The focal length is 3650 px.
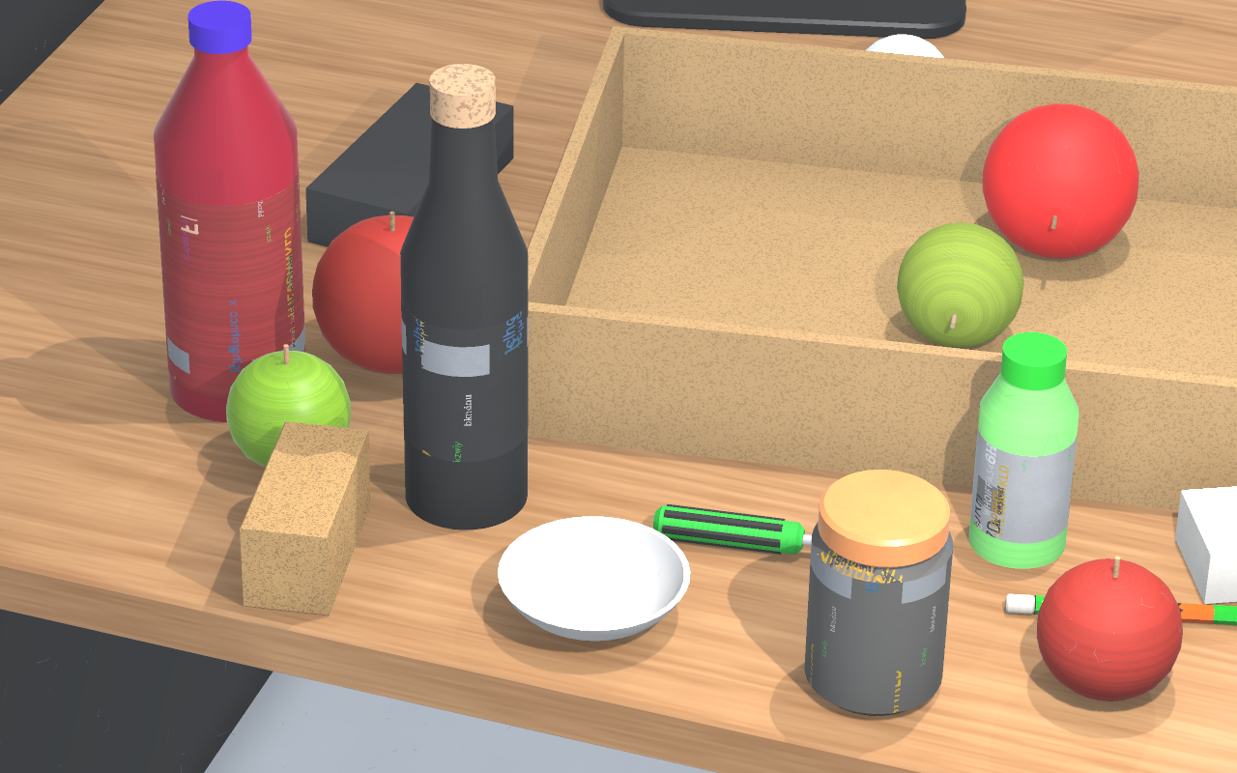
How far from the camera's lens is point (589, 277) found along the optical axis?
6.410 feet

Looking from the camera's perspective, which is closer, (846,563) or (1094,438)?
(846,563)

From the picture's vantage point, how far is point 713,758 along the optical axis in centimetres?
165.6

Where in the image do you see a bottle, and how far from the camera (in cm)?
(1024,456), 171.0 cm

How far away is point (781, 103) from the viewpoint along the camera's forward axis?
2039mm

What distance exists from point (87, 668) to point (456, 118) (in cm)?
84.2

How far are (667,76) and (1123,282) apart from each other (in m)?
0.283

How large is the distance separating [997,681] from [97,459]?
18.26 inches

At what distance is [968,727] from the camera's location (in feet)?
5.398

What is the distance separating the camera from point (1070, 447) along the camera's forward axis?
67.67 inches

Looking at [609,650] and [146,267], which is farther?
[146,267]

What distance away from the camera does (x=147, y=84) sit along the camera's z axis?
2.130 metres

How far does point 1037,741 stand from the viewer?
163.7cm

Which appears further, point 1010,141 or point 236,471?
point 1010,141

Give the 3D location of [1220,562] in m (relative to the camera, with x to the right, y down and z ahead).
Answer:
(0.282, 0.083, 1.710)

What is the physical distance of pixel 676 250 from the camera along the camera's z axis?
1.978 m

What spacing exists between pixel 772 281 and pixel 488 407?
10.81 inches

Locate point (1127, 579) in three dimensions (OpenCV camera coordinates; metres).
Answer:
(0.228, 0.086, 1.639)
